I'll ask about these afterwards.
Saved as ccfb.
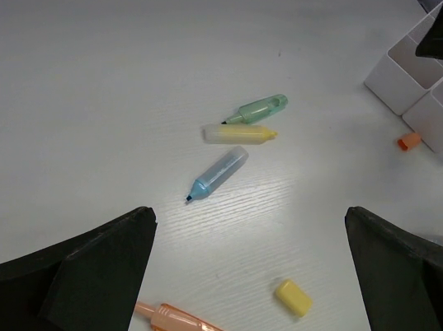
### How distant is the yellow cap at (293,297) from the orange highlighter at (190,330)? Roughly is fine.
5 inches.

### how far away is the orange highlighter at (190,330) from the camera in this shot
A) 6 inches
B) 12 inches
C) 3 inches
B

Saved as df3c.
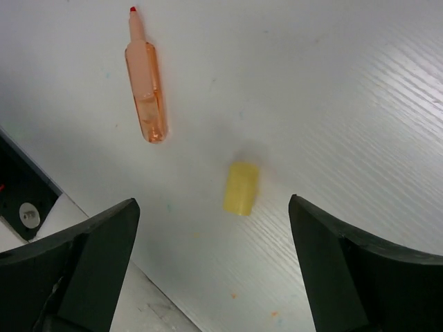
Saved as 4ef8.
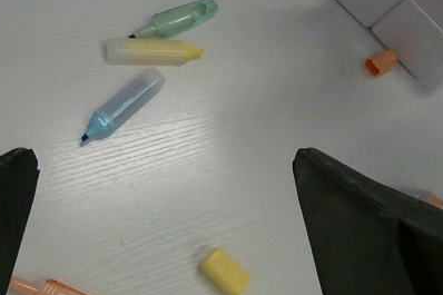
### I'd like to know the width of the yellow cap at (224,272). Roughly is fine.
1 inch.

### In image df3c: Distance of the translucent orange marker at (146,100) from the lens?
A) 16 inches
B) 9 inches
B

